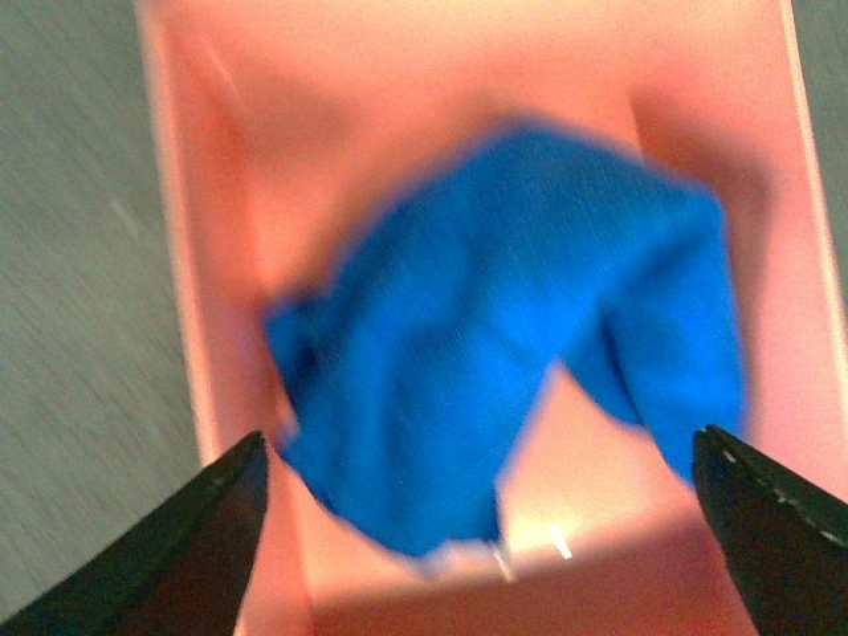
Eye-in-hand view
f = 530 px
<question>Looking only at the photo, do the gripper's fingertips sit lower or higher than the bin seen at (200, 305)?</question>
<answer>Lower.</answer>
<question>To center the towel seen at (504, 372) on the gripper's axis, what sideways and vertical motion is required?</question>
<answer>2.4 cm right, 5.3 cm down.</answer>
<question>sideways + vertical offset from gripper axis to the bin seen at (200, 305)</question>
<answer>9.0 cm left, 2.0 cm down.</answer>
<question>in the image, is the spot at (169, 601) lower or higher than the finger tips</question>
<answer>Lower.</answer>
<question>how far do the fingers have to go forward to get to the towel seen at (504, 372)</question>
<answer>9.8 cm.</answer>
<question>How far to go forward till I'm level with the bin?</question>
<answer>9.4 cm.</answer>
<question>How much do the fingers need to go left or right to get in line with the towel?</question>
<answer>2.4 cm right.</answer>
